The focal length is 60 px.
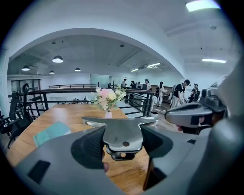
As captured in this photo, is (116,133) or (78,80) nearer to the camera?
(116,133)

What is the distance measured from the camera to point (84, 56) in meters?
3.293

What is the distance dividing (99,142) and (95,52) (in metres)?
4.525

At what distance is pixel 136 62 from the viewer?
432.0 cm

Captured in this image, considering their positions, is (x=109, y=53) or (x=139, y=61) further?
(x=139, y=61)

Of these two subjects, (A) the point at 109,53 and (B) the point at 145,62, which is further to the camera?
(B) the point at 145,62

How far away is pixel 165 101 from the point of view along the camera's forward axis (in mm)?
3870

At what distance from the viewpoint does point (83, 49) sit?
99.03 inches

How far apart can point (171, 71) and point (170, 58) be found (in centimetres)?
256.9

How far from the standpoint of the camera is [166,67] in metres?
3.523

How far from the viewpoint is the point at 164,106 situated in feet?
10.258

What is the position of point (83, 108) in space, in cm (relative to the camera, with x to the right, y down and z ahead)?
(-48.9, 13.5, 63.9)

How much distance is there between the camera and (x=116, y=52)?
3.133 m

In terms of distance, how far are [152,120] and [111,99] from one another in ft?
0.644

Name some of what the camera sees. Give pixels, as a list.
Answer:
- teal book [51, 132]

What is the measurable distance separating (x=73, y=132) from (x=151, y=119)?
470mm

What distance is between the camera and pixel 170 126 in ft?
4.440

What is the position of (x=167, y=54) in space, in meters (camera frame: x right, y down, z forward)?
(1.590, -1.552, 1.421)
